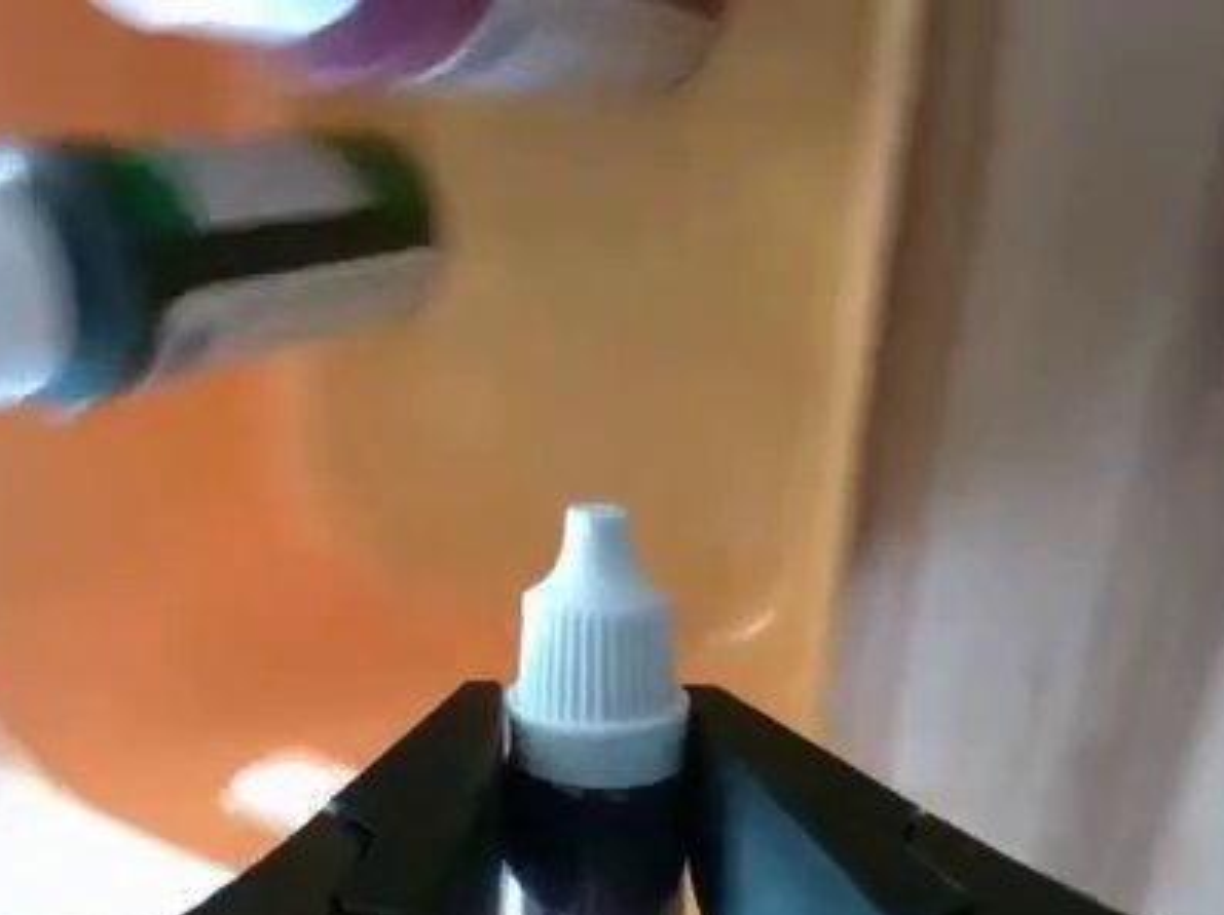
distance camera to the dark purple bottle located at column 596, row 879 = 4 inches
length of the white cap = 1 inch
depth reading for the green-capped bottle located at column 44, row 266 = 5 inches
